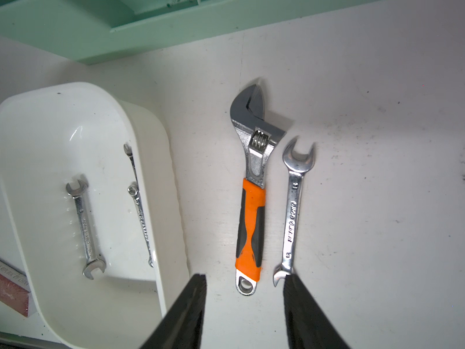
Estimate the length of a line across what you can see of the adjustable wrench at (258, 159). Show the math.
Real span ≈ 16.1 cm
Opposite edges: (256, 84), (261, 261)
Span in pixels = √((261 - 256)² + (261 - 84)²) = 177 px
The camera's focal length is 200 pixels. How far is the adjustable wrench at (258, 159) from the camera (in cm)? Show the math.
Distance = focal length × real span / span in pixels = 200 × 16.1 / 177 = 18.2 cm
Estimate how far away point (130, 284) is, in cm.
25.8
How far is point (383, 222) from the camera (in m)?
0.18
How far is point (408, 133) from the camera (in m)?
0.16
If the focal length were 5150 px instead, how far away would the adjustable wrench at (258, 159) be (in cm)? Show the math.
Distance = focal length × real span / span in pixels = 5150 × 16.1 / 177 = 468.4 cm
